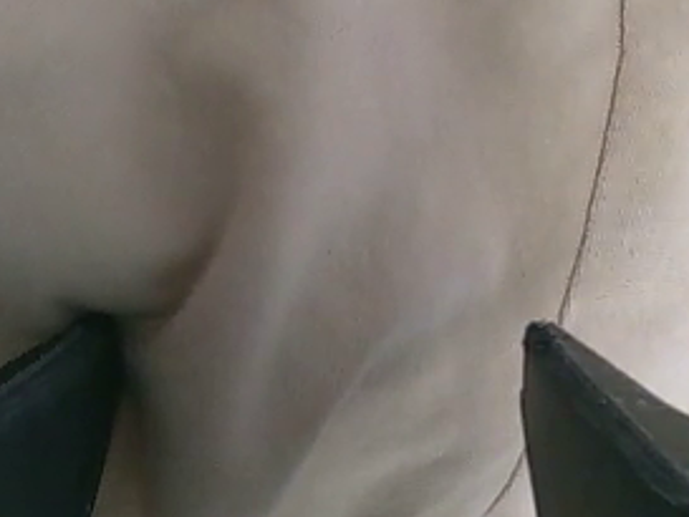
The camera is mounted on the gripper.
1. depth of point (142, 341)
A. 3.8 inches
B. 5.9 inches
B.
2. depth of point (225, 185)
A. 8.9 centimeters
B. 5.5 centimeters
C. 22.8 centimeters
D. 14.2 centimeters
D.
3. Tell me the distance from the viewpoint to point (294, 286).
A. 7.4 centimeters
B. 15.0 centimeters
B.
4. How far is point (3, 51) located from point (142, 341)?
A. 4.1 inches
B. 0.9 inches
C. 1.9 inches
C.
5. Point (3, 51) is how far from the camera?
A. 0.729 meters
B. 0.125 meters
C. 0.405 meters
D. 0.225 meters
B.
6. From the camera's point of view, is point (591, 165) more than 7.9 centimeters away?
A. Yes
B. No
A.
